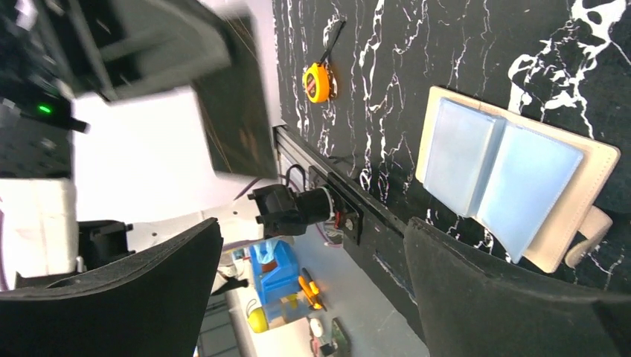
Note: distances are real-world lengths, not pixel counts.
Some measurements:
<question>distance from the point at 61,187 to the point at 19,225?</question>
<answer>2.8 inches</answer>
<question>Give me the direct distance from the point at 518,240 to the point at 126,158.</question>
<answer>29.3 inches</answer>
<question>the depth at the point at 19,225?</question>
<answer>12.4 inches</answer>
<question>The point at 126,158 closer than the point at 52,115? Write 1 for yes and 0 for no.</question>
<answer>0</answer>
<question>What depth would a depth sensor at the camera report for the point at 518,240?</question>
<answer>9.7 inches</answer>
